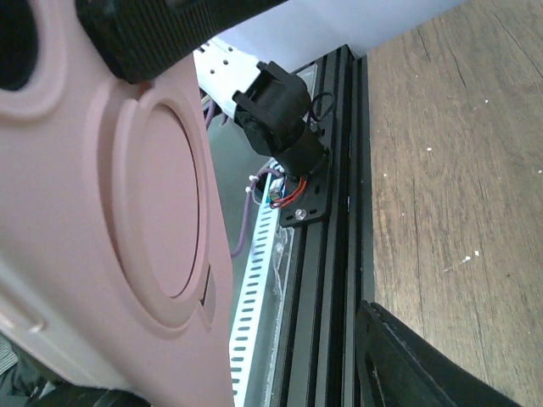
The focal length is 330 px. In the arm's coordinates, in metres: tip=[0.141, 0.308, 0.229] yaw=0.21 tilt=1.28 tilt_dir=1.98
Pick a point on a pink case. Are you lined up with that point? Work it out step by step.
Pink case: pixel (115, 266)
Where the gripper would land if lowered vertically: below the image
Error right in the image ~ 0.001 m
Error up in the image ~ -0.010 m (measured in the arm's xy plane; from this camera angle, the point appears above the landing spot)
Image right, in the arm's axes = (cos(yaw), sin(yaw)) = (cos(0.21), sin(0.21)) = (0.978, 0.208)
Image up, in the arm's axes = (-sin(yaw), cos(yaw)) = (-0.208, 0.978)
Move = error right * image right + error up * image up = 0.001 * (0.978, 0.208) + (-0.010) * (-0.208, 0.978) = (0.003, -0.010) m
Target = tip + move = (0.141, 0.308) + (0.003, -0.010) = (0.144, 0.298) m
Length of the move = sqrt(0.003**2 + (-0.010)**2) = 0.010 m
Lined up (within 0.02 m)? 0.010 < 0.02, so yes
